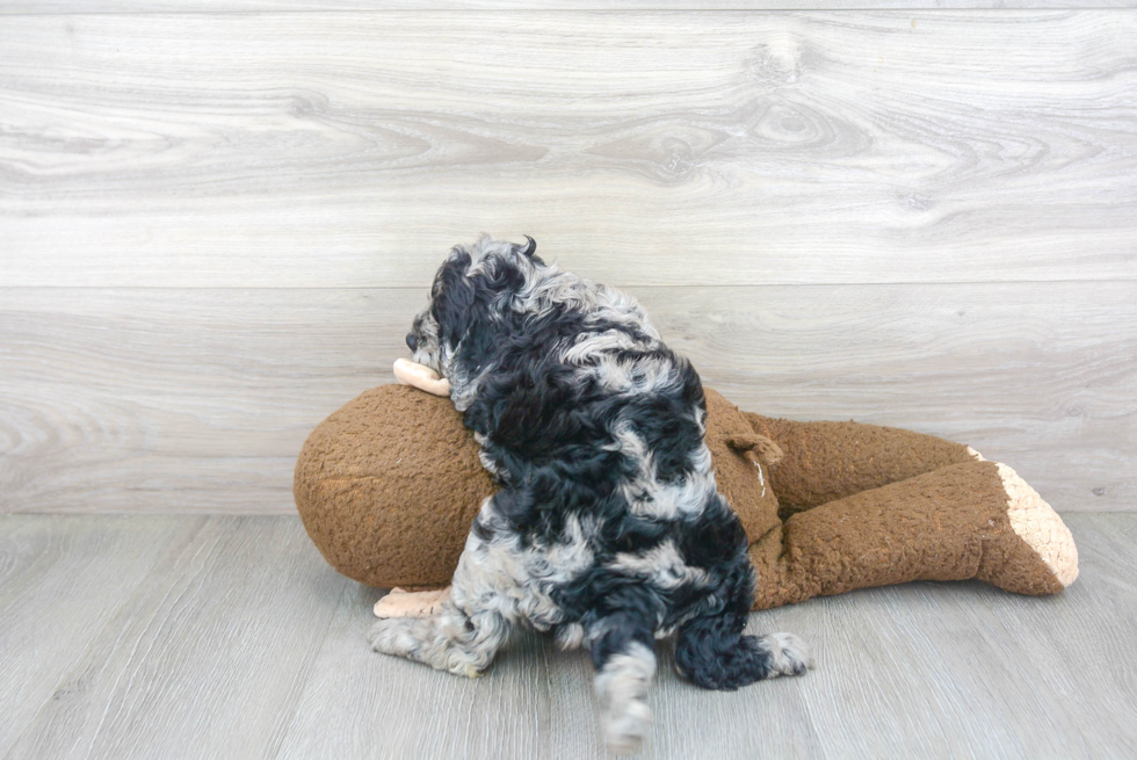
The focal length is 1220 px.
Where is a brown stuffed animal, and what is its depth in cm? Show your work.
Position in the image: (798, 534)
Endpoints: (299, 482), (1065, 528)
Size in pixels = √((1065 - 299)² + (528 - 482)²) = 767 px
True size ≈ 52.0 cm
Depth = focal length × true size / size in pixels = 1220 × 52.0 / 767 = 82.7 cm
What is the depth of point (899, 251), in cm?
92.0
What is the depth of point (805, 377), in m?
0.950
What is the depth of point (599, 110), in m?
0.898
